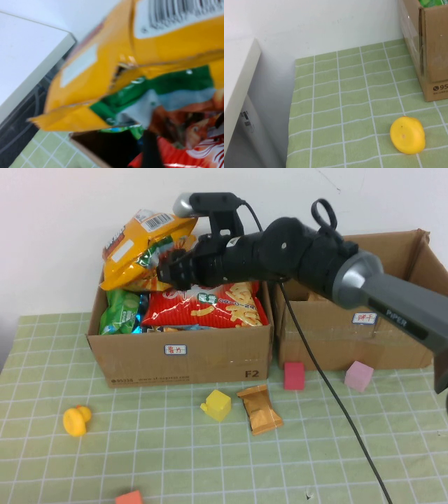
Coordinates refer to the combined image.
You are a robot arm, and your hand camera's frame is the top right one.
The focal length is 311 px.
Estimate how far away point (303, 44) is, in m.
0.684
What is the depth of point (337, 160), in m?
0.444
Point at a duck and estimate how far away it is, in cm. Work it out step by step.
Pixel: (407, 135)
Endpoints: (407, 116), (407, 154)
Size in the image = 154 - 116 = 38 px
True size: about 5.0 cm
Distance = focal length * true size / size in the image = 311 * 5.0 / 38 = 40.9 cm
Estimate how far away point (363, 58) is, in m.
0.650
